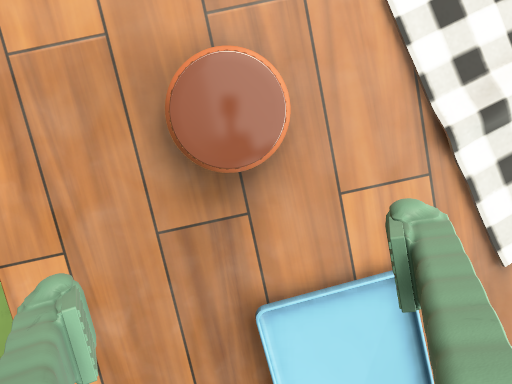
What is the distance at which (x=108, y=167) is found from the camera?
40.1 centimetres

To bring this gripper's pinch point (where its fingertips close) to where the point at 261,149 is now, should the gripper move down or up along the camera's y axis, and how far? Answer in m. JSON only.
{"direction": "up", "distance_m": 0.070}

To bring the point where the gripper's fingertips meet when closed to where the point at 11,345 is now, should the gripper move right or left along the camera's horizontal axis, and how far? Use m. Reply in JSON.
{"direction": "left", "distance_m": 0.077}

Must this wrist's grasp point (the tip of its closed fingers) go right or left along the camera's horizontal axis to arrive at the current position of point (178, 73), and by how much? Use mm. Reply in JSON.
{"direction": "left", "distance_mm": 50}

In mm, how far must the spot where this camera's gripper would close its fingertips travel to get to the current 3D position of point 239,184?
185

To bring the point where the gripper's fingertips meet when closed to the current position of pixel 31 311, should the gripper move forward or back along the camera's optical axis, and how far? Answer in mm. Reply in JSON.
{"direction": "back", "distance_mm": 33}

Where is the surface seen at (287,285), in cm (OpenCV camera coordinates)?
(2.8, 8.3, 42.7)

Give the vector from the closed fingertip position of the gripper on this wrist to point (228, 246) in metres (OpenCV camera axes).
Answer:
(-0.016, 0.007, 0.188)

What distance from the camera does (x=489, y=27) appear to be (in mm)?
395

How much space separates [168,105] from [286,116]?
89 mm

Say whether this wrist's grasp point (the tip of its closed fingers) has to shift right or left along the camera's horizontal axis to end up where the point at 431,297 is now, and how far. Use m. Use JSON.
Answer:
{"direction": "right", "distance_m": 0.058}

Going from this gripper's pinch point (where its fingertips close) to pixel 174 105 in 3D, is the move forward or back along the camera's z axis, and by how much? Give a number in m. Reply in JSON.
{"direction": "forward", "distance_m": 0.103}

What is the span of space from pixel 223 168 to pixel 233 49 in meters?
0.09

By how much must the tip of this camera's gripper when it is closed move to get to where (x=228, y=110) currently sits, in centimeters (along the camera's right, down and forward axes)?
(-1.1, -9.6, 10.5)

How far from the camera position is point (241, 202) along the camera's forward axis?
1.353 feet

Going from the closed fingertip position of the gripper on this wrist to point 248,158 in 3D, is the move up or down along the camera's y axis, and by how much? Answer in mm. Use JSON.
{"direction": "up", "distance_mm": 63}

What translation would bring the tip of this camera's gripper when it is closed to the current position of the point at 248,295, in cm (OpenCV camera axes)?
(0.1, 5.1, 19.7)

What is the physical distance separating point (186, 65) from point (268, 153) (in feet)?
0.29

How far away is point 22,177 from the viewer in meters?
0.40

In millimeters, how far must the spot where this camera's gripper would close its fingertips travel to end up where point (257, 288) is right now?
201
